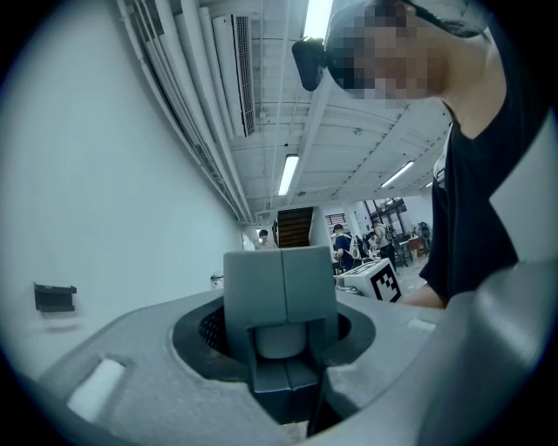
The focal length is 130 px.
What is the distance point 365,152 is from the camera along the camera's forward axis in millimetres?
2268

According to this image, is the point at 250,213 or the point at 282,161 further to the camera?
the point at 250,213

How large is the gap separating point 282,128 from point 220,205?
1.84 m

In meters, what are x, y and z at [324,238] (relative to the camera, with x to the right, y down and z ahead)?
(1.448, 0.487, 3.763)

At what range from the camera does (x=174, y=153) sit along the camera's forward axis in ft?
3.63

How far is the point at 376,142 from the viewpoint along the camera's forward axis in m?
2.00

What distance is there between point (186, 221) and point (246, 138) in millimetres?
1406

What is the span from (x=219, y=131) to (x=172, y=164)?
599 millimetres

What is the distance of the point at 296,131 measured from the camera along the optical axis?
1728 mm

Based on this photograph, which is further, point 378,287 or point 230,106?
point 230,106

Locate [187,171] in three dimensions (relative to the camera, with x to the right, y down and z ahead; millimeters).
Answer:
(-1085, -628, 1396)

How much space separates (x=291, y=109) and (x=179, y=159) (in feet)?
4.88

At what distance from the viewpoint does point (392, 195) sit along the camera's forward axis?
149.28 inches

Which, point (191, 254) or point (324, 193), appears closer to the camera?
point (191, 254)

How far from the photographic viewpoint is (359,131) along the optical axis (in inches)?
68.23

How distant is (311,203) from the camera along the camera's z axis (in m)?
3.93

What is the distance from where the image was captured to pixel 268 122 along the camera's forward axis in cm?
152.2
